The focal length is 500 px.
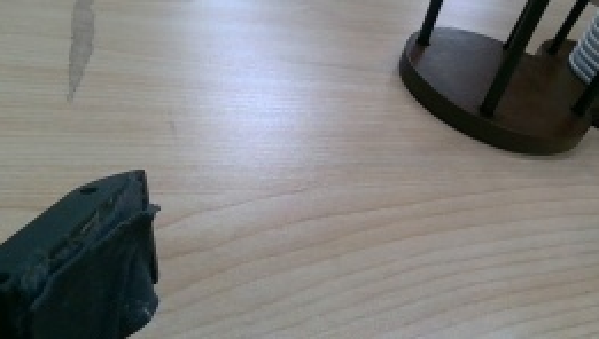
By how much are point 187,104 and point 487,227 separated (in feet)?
0.423

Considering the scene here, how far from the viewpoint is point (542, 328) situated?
15.6 cm

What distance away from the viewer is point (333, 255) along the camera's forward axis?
162 mm

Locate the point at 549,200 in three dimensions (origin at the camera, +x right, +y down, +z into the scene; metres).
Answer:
(0.110, 0.014, 0.211)

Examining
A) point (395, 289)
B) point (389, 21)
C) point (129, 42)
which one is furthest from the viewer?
point (389, 21)

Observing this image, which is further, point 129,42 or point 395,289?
point 129,42

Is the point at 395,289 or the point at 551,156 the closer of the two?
the point at 395,289

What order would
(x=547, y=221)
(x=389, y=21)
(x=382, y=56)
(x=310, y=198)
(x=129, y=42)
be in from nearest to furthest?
(x=310, y=198)
(x=547, y=221)
(x=129, y=42)
(x=382, y=56)
(x=389, y=21)

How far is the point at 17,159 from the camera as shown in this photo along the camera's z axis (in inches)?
6.48

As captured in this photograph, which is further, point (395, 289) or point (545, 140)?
point (545, 140)

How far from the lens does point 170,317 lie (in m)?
0.134

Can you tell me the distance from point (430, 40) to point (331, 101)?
0.090 m

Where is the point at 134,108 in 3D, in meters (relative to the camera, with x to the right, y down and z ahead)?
(-0.063, -0.023, 0.197)

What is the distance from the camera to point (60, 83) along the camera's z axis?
0.649 ft

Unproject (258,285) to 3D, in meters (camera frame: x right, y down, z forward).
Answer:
(-0.012, 0.034, 0.147)

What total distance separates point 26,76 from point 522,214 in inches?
7.95

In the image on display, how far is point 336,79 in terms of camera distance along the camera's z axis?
249 mm

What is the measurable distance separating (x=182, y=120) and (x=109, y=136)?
0.028 m

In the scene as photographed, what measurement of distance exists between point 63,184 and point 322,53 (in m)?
0.150

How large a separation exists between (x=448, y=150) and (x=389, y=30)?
0.379ft

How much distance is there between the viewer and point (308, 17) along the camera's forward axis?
296 mm

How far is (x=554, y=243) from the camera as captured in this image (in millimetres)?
189

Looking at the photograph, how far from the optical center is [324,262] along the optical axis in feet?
0.520
